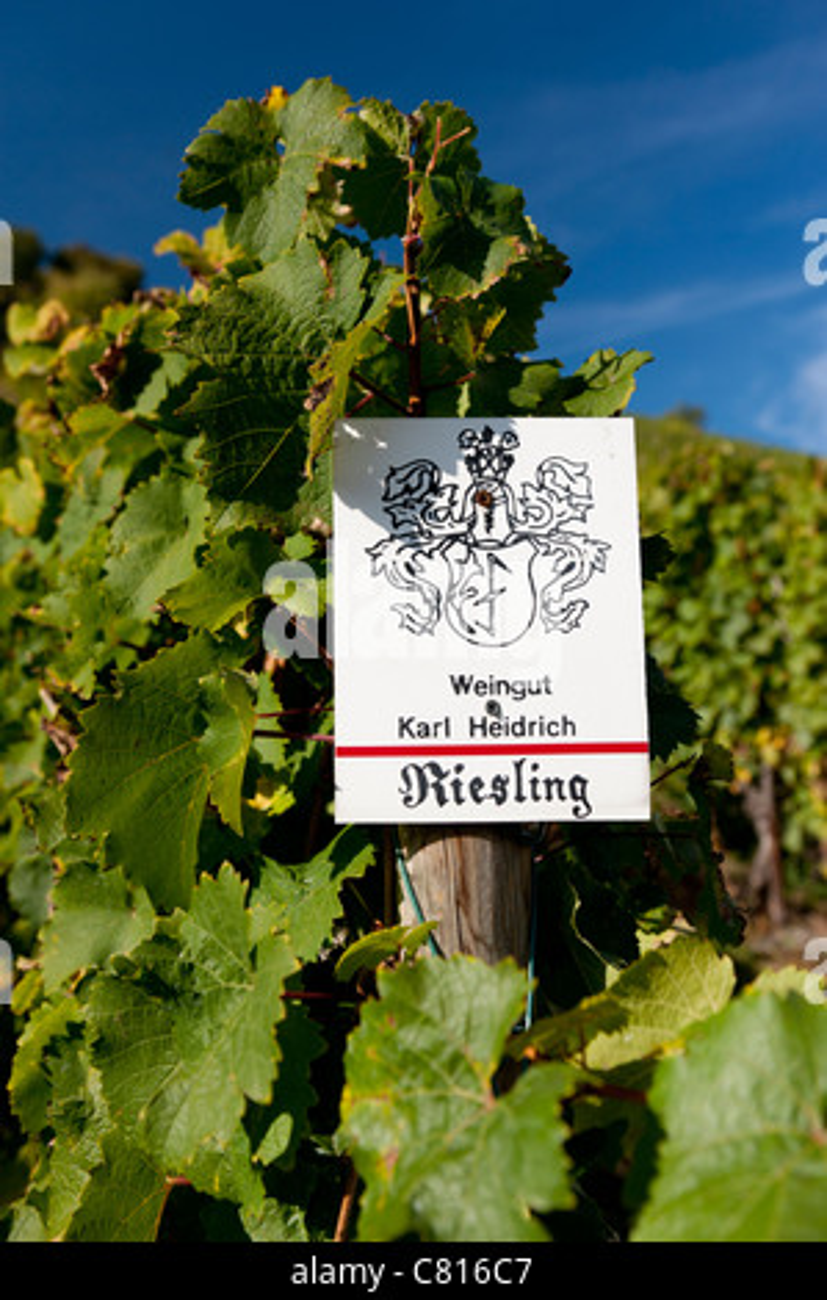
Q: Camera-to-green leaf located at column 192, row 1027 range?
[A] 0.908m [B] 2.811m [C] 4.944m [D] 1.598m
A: [A]
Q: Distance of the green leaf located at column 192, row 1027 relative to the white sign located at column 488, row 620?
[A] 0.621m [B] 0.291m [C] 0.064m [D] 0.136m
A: [B]
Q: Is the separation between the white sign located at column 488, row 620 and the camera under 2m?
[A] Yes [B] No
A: [A]
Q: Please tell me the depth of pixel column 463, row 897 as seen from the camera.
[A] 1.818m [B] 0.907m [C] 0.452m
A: [B]
